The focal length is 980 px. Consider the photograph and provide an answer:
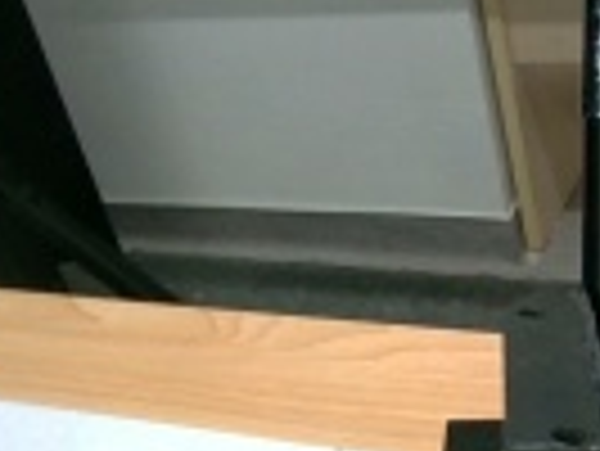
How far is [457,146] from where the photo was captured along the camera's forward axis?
4.831 ft

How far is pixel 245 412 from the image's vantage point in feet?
1.341

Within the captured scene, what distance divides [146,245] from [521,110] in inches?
29.93

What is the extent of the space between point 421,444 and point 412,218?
4.057ft

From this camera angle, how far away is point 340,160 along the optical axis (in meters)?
1.594

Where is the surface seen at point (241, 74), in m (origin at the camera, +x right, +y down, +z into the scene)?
(-0.081, -0.231, 1.599)

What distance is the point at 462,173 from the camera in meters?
1.493

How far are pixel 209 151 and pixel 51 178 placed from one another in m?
0.264

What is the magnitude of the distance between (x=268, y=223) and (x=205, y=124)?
0.634 feet

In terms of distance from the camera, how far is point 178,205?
5.973 feet

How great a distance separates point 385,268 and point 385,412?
120.8 cm

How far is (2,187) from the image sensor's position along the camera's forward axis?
1562 millimetres

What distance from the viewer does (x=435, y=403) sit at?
37.7 centimetres

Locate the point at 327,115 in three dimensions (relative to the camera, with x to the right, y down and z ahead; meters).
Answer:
(0.048, -0.169, 1.560)

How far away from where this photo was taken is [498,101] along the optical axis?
1413mm

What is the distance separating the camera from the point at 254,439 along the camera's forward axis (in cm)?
36.3

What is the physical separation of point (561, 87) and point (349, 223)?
0.411 m

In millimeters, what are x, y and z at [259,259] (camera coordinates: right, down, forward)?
(-61, 59, 1712)
